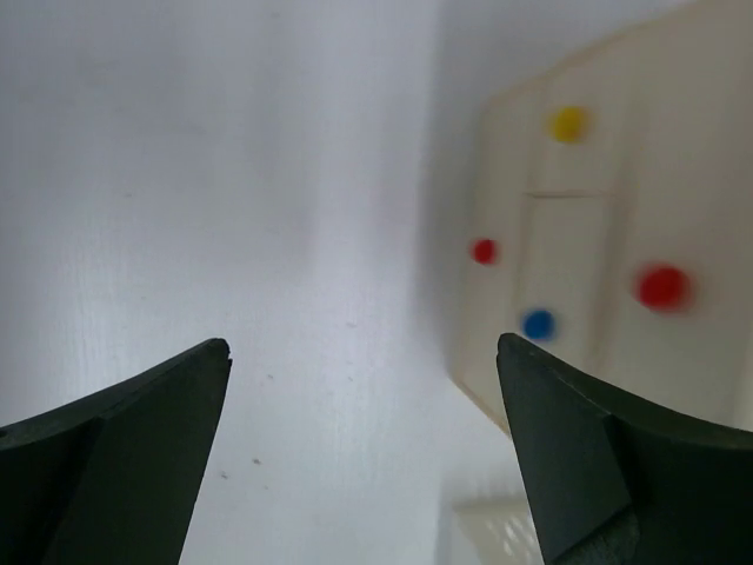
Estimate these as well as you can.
Question: Sideways adjustment for the small red knob at (665, 285)? I need it in inches.
Answer: Right by 4.6 inches.

Question: How far away along the pointing direction is the small red knob at (665, 285) from the gripper fingertips? I need it in inches.
Answer: Approx. 1.3 inches.

Question: Depth estimate for the blue knob at (539, 324), please. I need it in inches.
Answer: Approx. 10.3 inches.

Question: Which way to the yellow knob at (568, 128) from the tool tip, left or right?
Answer: Right.

Question: Forward distance along the gripper's axis, fingertips to the yellow knob at (568, 128)? I need it in inches.
Answer: Approx. 5.4 inches.

Question: State the lateral offset of the blue knob at (539, 324) with respect to the gripper tips. I need it in inches.
Answer: Right by 3.8 inches.

